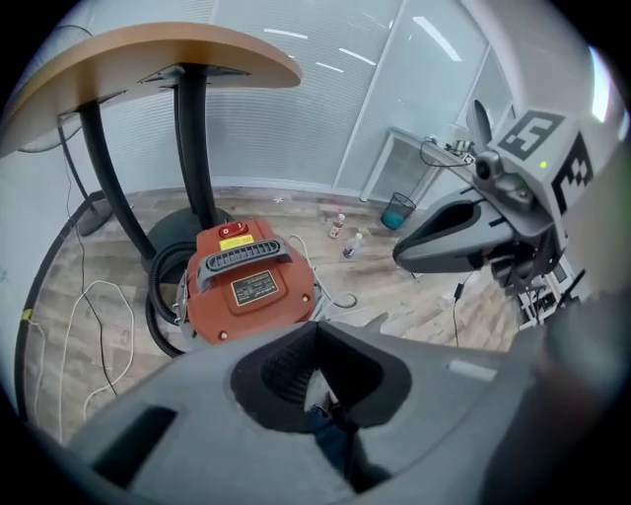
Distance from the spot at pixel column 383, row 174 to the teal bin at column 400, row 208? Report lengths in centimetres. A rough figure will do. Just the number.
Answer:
46
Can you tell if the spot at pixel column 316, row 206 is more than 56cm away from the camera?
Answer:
yes
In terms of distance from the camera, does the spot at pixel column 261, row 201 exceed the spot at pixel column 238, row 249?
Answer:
yes
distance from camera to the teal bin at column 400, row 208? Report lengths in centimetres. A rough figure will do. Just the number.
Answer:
114
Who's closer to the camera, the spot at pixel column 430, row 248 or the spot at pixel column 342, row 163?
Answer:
spot at pixel column 430, row 248
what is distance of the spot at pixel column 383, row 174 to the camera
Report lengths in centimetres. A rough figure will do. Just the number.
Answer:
133
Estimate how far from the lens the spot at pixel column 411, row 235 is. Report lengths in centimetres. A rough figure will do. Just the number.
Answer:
14
